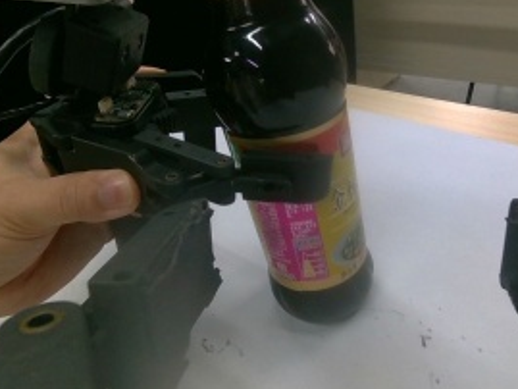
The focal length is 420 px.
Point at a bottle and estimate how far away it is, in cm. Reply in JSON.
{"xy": [276, 60], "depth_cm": 16.1}
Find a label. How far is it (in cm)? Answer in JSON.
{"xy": [312, 233], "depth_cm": 20.6}
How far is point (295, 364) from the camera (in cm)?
23.7
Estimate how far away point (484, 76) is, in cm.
147.4
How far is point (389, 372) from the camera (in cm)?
22.4
